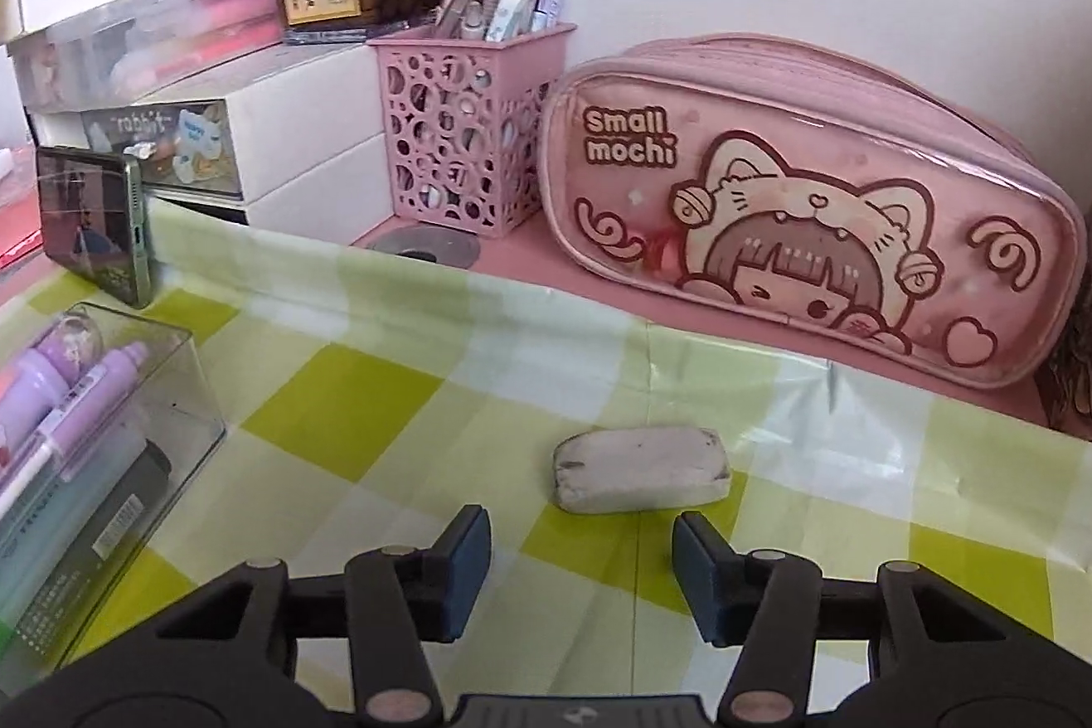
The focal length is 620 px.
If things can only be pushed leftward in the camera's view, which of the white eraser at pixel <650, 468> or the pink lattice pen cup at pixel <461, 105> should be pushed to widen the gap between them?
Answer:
The pink lattice pen cup
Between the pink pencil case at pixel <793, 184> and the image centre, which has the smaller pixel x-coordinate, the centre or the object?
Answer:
The centre
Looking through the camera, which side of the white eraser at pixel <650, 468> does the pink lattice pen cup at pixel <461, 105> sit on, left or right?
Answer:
Left
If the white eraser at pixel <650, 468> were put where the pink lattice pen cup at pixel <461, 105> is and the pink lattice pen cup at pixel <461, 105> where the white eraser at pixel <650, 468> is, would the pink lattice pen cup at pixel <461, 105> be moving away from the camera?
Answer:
No
